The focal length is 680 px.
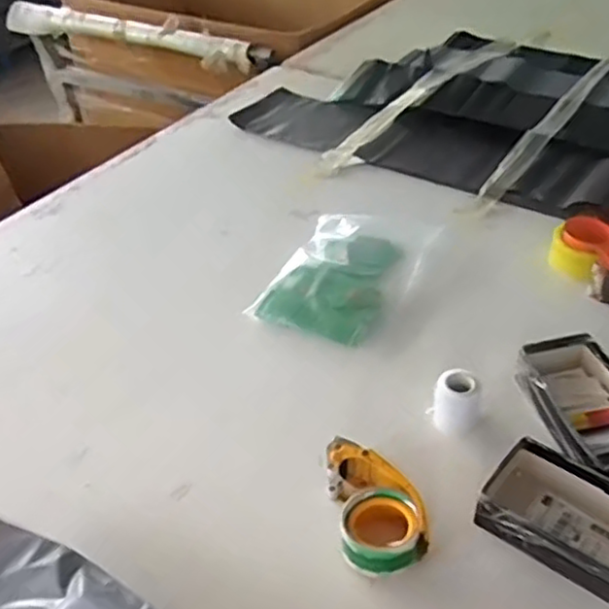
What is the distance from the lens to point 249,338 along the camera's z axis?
99.5cm

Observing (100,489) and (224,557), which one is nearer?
(224,557)

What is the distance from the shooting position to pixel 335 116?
1618 millimetres

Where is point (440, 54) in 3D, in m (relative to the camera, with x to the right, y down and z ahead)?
(0.372, -0.655, 1.877)

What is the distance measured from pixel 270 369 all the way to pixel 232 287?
0.183m

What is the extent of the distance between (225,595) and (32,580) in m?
0.186

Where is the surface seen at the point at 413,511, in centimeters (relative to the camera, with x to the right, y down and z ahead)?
(11.6, 21.9, 69.0)

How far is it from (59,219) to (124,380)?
43.3 centimetres

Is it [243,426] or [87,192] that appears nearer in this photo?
[243,426]

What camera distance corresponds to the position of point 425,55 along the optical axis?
5.962ft

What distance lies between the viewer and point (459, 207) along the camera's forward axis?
125.1cm

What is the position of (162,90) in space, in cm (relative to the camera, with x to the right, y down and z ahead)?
(-45.7, -69.7, 244.7)

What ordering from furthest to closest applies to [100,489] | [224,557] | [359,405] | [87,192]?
[87,192] > [359,405] > [100,489] > [224,557]

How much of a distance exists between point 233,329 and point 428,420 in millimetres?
326

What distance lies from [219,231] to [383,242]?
0.280m

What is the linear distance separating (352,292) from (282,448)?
0.981 feet

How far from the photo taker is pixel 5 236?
1277 millimetres

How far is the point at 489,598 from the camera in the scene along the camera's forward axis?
653 mm

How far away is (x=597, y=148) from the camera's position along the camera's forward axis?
4.638 ft

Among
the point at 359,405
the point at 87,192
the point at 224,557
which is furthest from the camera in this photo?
the point at 87,192

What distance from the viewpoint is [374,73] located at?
5.873 feet

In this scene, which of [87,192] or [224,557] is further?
[87,192]

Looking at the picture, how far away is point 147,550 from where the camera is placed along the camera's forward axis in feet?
2.335
